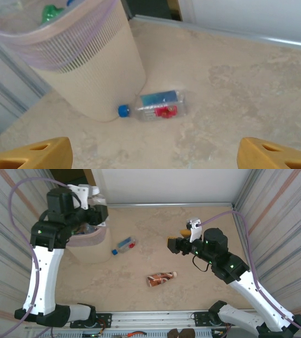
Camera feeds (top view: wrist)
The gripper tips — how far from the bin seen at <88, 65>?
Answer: 36.5 centimetres
